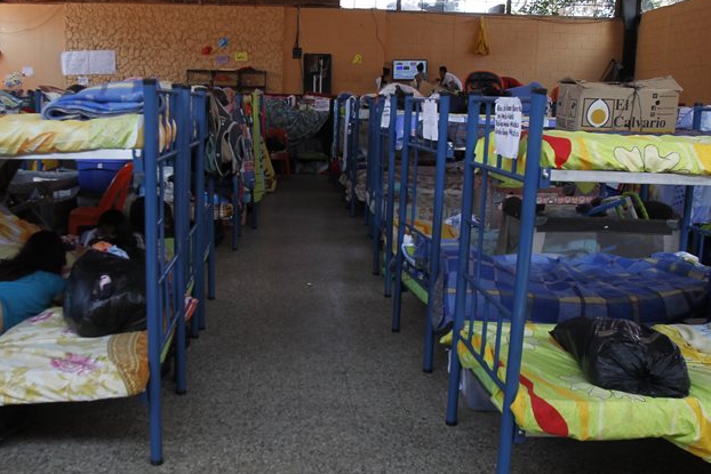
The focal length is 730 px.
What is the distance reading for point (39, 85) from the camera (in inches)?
539

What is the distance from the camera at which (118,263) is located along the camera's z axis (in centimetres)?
294

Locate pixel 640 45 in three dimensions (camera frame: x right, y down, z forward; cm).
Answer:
(544, -370, 1468)

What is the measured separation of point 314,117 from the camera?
38.3 feet

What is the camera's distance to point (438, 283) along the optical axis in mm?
3531

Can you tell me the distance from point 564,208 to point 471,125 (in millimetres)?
2881

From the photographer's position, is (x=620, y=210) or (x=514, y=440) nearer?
(x=514, y=440)

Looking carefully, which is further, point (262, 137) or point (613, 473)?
point (262, 137)

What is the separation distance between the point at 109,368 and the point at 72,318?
517mm

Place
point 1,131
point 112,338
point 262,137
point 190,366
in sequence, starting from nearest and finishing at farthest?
1. point 1,131
2. point 112,338
3. point 190,366
4. point 262,137

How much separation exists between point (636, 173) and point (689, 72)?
38.7ft

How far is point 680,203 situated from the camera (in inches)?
211

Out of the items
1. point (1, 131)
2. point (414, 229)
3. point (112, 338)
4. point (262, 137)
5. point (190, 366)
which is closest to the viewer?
point (1, 131)

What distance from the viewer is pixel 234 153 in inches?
238

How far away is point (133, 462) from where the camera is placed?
8.22 ft

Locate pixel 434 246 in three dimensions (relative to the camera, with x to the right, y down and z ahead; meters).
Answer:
(0.37, 0.05, 3.52)

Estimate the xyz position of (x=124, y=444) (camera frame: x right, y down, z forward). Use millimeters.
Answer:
(-867, 778, 2627)

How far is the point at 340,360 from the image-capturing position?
370 centimetres

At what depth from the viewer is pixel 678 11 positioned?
1323 cm

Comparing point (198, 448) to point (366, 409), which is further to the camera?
point (366, 409)

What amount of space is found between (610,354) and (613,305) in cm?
102

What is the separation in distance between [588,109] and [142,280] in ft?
9.19

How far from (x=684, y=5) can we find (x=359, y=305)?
10.9 meters
